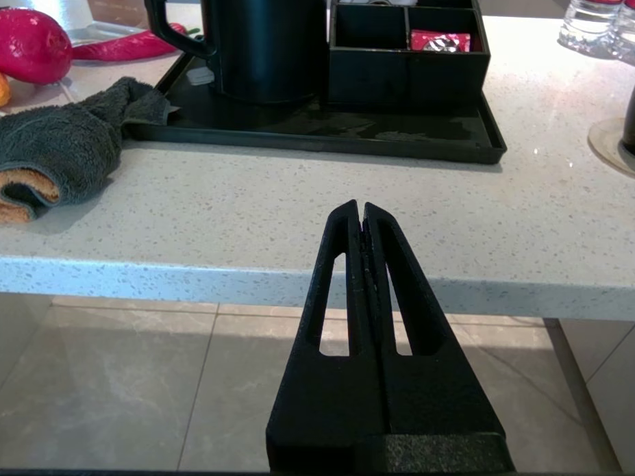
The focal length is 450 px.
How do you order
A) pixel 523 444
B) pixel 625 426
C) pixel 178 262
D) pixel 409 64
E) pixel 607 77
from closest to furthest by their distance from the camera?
pixel 178 262 < pixel 409 64 < pixel 607 77 < pixel 625 426 < pixel 523 444

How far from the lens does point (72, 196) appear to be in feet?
1.095

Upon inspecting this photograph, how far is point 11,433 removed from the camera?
3.669ft

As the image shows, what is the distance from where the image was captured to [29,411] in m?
1.160

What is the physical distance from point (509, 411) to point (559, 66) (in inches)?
35.55

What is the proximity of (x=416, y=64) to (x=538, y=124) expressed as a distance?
0.149 meters

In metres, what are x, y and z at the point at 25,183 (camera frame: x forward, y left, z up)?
(0.338, 0.222, 0.042)

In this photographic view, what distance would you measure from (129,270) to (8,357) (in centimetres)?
119.8

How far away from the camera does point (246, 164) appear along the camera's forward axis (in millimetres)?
409

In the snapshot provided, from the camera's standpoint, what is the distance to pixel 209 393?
1.196 m

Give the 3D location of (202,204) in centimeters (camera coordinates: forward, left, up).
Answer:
(36.7, 9.5, 2.8)

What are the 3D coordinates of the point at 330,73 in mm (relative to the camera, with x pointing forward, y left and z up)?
(468, -13, 173)

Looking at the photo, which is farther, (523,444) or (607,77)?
(523,444)

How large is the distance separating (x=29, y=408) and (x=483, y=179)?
1288 millimetres

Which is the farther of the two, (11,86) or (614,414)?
(614,414)

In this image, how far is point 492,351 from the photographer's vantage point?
1.285m

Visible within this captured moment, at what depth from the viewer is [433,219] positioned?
1.174 ft

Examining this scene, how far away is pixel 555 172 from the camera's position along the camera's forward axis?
0.410 metres

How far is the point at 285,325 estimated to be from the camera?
1.358m

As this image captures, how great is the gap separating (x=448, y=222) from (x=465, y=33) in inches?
10.79

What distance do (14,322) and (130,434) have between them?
0.471m

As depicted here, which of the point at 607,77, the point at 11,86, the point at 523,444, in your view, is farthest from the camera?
the point at 523,444

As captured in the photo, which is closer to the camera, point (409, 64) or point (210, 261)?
point (210, 261)
